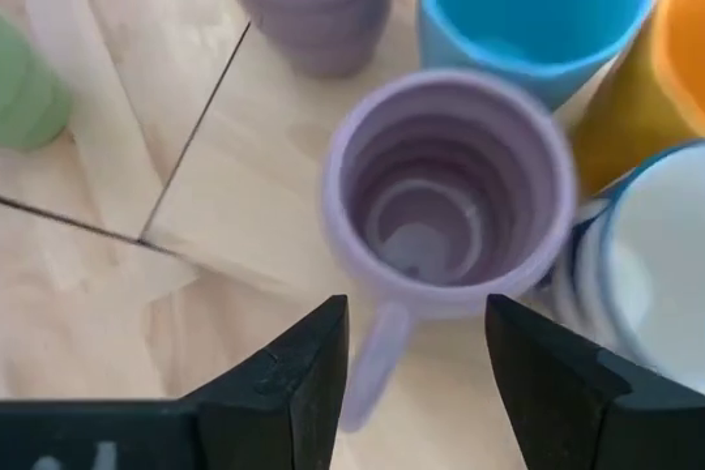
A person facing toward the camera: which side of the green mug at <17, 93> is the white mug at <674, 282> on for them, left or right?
Left.
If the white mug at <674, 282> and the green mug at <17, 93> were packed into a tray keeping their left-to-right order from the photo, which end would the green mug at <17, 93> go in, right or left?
Left.
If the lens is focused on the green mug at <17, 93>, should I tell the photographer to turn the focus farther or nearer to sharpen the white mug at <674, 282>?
Nearer.
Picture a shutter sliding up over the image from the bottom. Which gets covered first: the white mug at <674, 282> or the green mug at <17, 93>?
The white mug.
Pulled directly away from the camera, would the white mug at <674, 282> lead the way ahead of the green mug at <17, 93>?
No.
